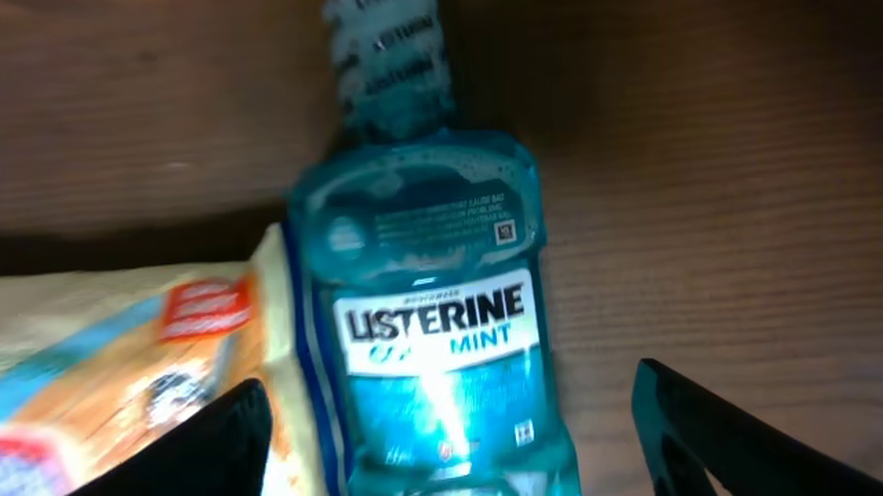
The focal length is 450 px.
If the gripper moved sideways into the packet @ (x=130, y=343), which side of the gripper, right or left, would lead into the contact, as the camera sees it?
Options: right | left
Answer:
left
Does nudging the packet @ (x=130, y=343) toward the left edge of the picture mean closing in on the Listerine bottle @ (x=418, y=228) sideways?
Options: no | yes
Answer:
no
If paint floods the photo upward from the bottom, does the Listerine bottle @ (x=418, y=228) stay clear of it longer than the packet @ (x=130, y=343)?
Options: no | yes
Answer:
yes
